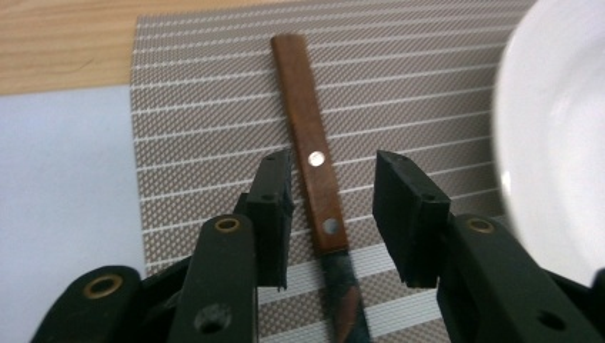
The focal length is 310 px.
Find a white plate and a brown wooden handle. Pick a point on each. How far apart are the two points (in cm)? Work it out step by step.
White plate: pixel (548, 117), depth ≈ 13.4 cm
Brown wooden handle: pixel (288, 45), depth ≈ 14.4 cm
Gap in the image plane ≈ 11.9 cm
Depth gap = 14.4 - 13.4 = 1.0 cm
Distance = √(gap in the image plane² + depth gap²) = √(11.9² + 1.0²) = 11.9 cm
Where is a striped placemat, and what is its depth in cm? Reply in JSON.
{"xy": [405, 53], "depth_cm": 16.4}
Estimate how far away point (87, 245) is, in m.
0.12
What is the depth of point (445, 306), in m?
0.07
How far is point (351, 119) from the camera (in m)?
0.15
